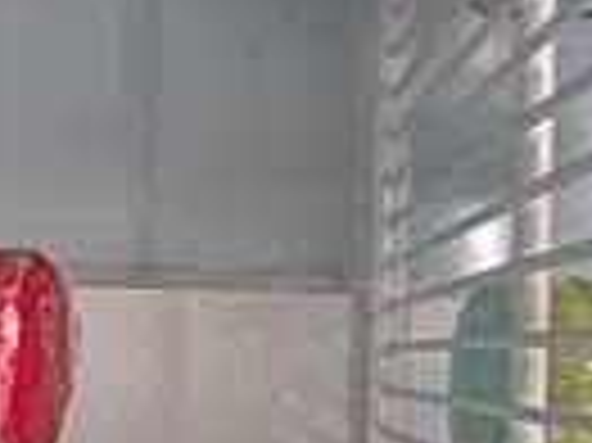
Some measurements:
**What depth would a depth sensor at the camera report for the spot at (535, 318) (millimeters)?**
246

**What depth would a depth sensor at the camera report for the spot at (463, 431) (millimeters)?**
294

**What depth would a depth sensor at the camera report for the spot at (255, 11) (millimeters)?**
445

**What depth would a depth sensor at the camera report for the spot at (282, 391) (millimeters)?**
413

